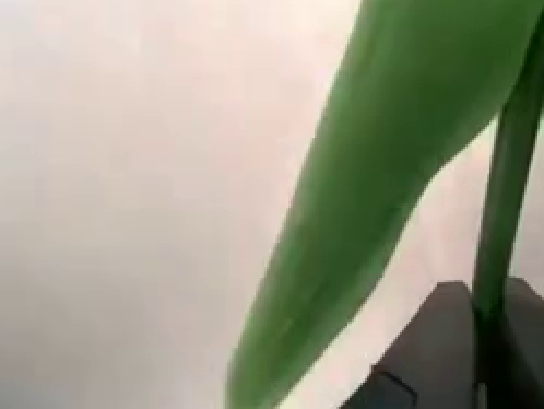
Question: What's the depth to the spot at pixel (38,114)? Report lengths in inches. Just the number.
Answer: 9

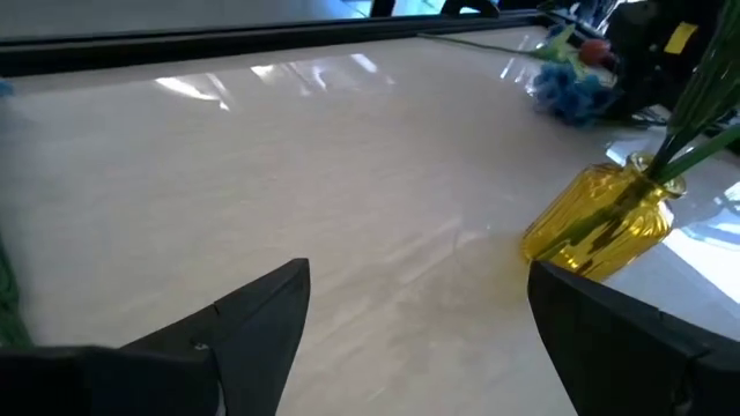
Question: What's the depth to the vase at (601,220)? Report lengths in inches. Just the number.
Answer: 9

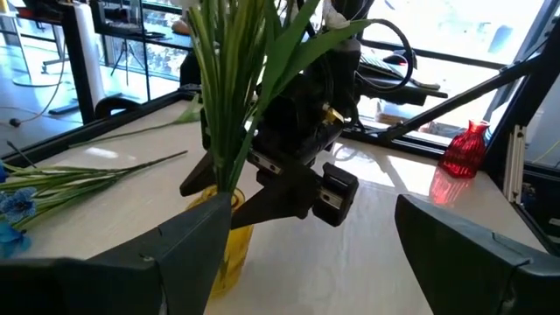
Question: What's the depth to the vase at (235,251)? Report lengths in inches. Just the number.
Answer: 10

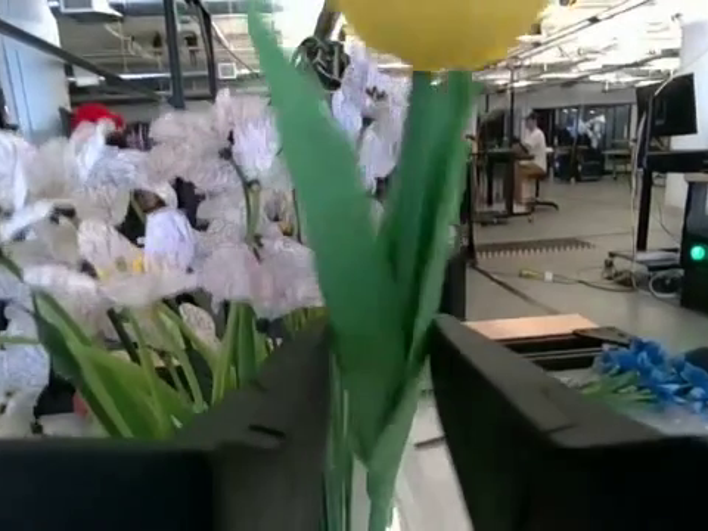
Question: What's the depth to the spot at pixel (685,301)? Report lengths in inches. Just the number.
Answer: 126

